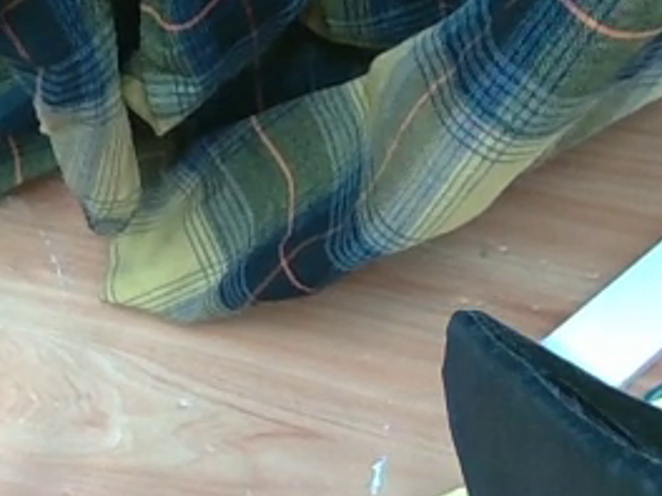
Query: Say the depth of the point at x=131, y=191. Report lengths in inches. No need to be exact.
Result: 13
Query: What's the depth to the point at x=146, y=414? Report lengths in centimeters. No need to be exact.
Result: 38
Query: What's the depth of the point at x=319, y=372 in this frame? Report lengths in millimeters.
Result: 387
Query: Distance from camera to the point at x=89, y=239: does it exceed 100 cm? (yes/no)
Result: no
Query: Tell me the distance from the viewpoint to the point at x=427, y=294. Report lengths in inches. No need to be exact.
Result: 16
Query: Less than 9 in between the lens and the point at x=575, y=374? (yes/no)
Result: yes
